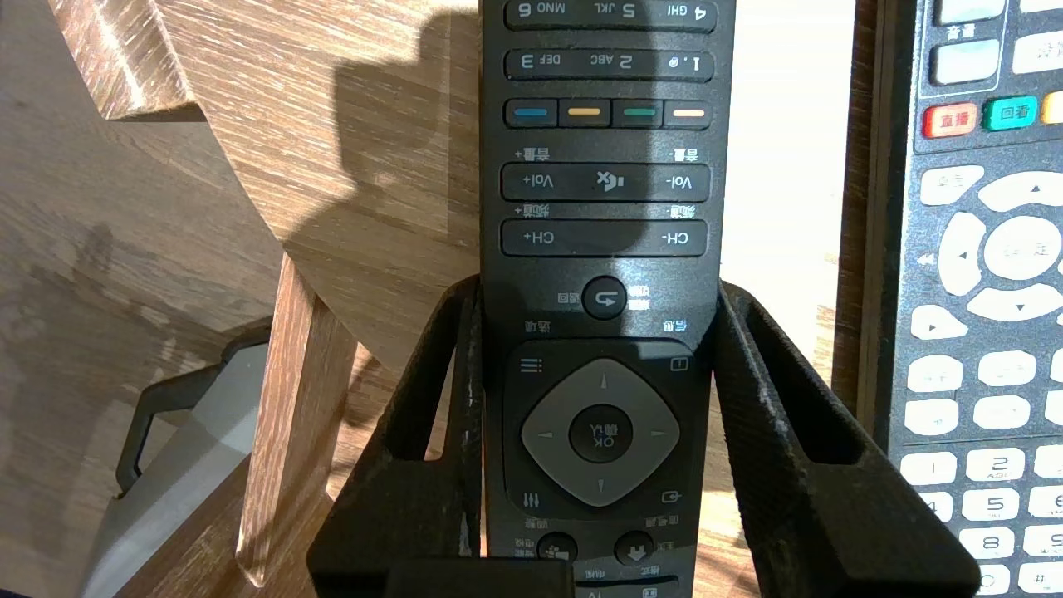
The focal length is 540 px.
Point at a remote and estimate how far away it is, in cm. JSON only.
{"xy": [607, 71], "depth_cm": 9.2}
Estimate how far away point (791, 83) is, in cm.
12.3
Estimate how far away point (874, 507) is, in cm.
6.3
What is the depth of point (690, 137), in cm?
9.3
